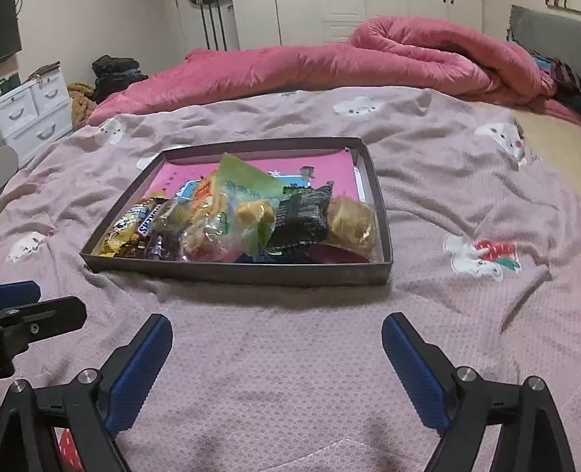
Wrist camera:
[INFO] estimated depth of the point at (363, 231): 23 cm
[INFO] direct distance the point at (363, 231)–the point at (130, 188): 29 cm
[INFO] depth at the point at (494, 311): 17 cm
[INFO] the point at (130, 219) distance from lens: 28 cm
